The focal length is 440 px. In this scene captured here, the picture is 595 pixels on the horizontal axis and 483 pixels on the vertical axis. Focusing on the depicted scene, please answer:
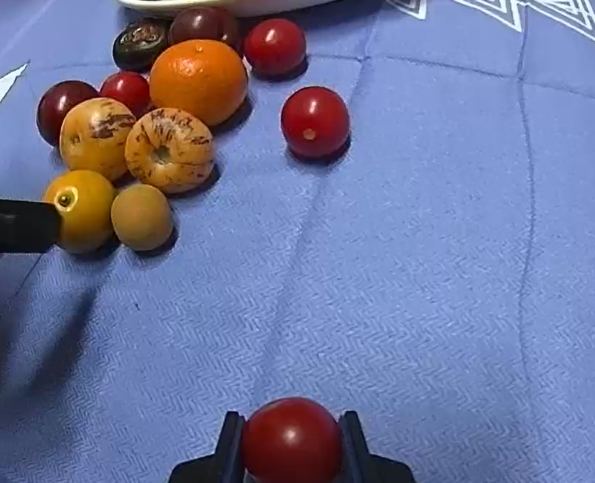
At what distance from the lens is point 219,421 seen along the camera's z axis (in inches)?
5.79

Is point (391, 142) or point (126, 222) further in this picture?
point (391, 142)

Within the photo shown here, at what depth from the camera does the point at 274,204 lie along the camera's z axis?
0.620ft

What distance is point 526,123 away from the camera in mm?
189

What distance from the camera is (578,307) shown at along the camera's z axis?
0.14m

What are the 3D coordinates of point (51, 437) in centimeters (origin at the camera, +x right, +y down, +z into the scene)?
(-10.6, 7.9, 15.3)

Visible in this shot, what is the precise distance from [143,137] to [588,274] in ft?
0.63

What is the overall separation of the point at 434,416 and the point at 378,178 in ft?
0.33

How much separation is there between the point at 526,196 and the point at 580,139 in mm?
52

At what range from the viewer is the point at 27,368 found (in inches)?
6.77

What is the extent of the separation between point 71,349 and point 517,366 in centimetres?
18.1

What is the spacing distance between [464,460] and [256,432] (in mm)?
75

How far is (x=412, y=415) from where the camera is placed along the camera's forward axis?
13.7 cm

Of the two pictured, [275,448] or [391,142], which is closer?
[275,448]

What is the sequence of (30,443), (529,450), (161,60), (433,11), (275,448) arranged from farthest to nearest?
(433,11)
(161,60)
(30,443)
(529,450)
(275,448)

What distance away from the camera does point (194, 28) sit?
218 mm

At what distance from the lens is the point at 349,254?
0.560ft

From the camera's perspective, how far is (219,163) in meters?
0.21

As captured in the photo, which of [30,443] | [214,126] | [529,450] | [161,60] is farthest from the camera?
[214,126]

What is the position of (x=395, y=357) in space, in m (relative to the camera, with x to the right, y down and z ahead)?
(0.034, 0.040, 0.148)

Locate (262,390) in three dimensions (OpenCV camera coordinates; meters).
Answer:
(-0.012, 0.053, 0.150)

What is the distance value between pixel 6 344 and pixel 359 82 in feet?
0.73

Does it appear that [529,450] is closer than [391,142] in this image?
Yes
